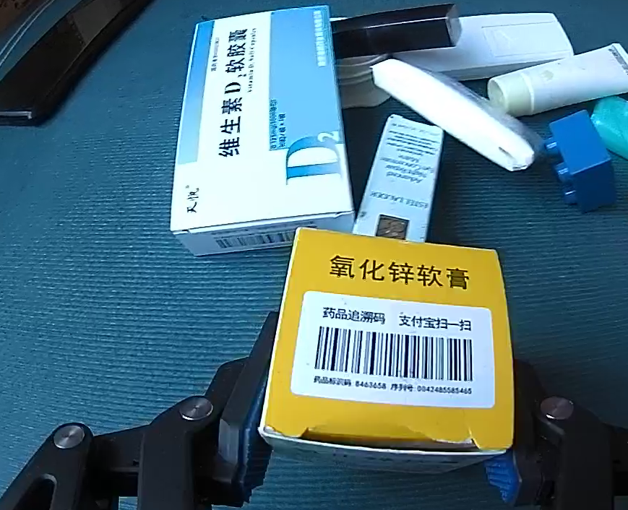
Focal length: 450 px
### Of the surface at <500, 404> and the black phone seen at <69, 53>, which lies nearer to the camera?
surface at <500, 404>

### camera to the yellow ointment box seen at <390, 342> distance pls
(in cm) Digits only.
8.2

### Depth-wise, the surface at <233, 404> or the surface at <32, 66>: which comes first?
surface at <233, 404>

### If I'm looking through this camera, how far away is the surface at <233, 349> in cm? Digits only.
14.4

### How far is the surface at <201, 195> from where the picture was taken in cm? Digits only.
14.9

